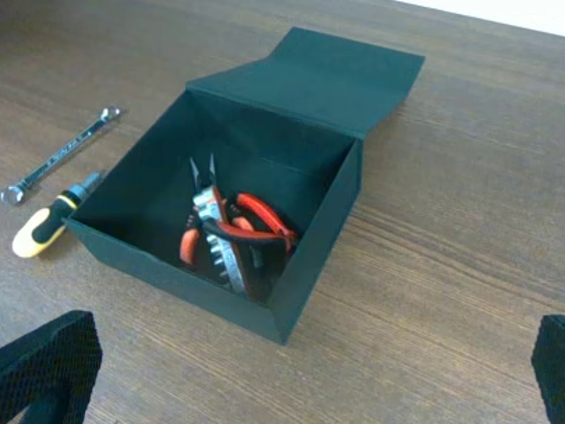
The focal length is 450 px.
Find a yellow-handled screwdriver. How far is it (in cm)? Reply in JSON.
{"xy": [42, 229], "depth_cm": 43.8}
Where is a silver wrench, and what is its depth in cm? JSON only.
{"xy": [14, 193], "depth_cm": 49.9}
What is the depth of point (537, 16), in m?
0.63
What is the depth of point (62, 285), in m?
0.43
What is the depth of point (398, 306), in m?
0.40
